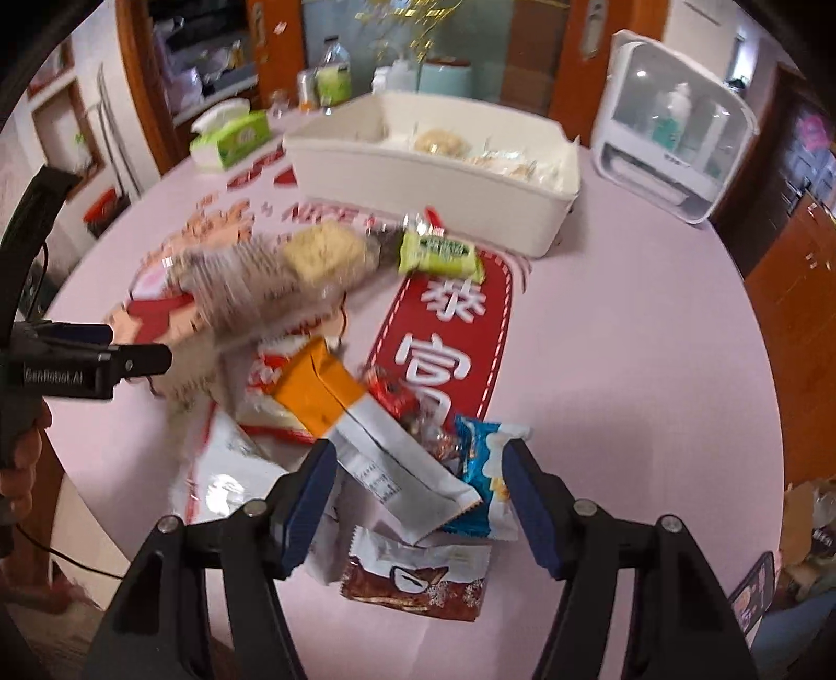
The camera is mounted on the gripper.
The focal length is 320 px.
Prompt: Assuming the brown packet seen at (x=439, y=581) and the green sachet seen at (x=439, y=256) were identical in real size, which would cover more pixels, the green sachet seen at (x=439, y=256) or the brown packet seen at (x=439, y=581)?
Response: the brown packet

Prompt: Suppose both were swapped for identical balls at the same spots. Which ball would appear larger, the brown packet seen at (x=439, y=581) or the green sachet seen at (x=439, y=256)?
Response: the brown packet

